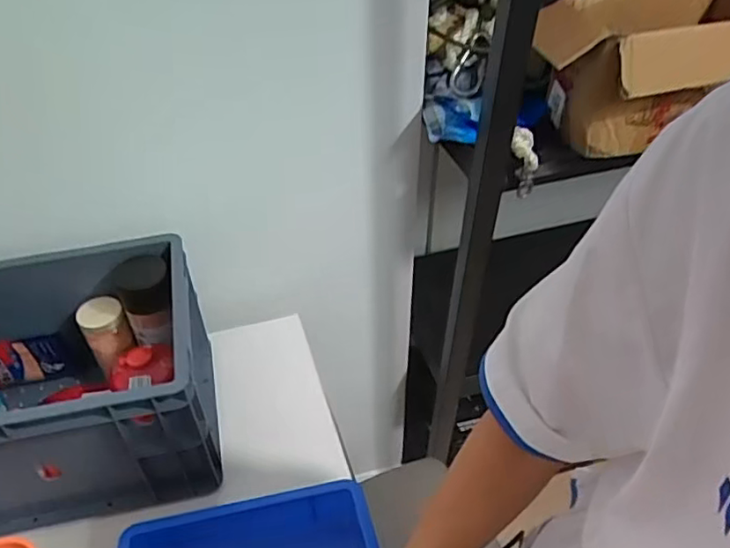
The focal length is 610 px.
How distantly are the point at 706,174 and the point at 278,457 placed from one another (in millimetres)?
745

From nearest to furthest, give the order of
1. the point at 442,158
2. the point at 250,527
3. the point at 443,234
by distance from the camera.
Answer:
the point at 250,527
the point at 442,158
the point at 443,234

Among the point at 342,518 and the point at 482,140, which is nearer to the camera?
the point at 342,518

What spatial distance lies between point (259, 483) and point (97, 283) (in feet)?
1.205

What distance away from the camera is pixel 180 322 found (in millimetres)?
740

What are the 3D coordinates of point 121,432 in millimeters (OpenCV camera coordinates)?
(-279, 181, 673)

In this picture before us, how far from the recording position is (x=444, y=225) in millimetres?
1446

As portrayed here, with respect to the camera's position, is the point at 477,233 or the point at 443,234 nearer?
the point at 477,233

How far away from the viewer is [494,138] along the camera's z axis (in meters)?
0.827

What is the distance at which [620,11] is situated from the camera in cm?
88.8

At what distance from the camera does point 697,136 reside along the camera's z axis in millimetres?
279

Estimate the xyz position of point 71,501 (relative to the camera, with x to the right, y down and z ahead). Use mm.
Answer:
(-389, 302, 772)

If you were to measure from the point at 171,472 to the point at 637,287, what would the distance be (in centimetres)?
66.8

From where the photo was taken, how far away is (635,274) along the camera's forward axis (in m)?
0.317

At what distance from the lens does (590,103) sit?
2.649 ft

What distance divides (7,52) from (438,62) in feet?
1.900

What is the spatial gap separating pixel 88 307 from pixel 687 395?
792 millimetres

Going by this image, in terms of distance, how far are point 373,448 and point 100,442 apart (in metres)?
0.852

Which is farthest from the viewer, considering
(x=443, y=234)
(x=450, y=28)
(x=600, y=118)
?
(x=443, y=234)

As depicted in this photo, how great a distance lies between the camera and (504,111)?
808 millimetres

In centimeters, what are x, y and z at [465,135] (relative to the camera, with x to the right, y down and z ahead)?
(14.3, -19.6, 90.6)

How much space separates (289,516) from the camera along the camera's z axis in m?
0.715

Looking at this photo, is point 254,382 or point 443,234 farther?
point 443,234
